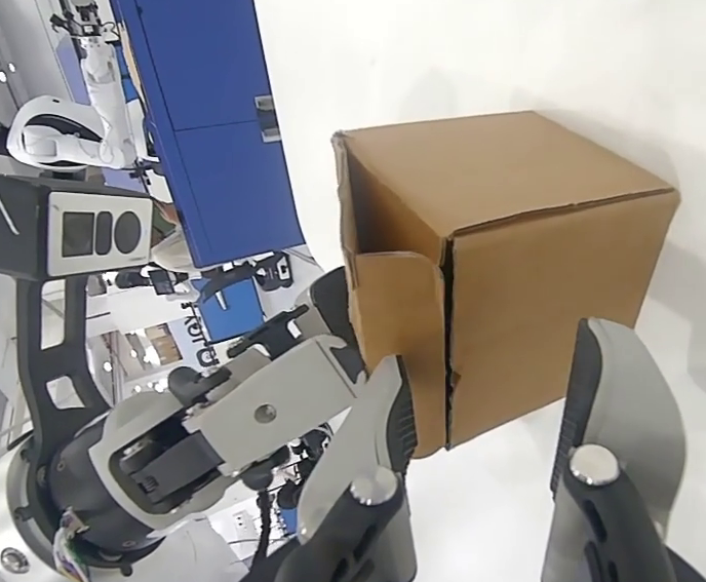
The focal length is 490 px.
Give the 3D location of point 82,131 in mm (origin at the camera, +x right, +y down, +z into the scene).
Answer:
(-872, -516, 1843)

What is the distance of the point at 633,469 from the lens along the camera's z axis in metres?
0.075

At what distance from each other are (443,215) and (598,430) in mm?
61

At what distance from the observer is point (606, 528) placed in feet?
0.205

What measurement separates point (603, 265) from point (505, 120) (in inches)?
2.81

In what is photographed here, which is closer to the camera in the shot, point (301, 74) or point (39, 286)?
point (39, 286)

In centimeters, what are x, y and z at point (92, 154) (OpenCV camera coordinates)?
(-84.2, -44.5, 184.4)

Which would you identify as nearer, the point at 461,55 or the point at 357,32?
the point at 461,55

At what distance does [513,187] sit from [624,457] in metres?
0.076

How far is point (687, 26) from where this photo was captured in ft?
0.417

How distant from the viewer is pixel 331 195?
0.478 meters

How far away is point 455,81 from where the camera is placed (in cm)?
24.1

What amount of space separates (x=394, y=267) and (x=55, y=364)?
181 millimetres

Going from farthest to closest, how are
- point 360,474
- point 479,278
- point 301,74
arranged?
point 301,74 > point 479,278 > point 360,474

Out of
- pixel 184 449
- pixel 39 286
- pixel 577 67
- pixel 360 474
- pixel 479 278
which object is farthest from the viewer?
pixel 39 286

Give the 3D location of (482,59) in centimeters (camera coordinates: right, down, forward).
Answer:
(5.6, -9.9, 21.6)

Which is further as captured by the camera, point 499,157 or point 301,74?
point 301,74

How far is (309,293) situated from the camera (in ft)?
0.801

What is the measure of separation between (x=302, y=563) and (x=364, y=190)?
0.337 ft

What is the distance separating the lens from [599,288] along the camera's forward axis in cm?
13.8

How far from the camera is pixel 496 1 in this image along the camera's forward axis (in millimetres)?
200

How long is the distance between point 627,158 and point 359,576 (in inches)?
5.93

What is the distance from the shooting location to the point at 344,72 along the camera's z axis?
1.218ft
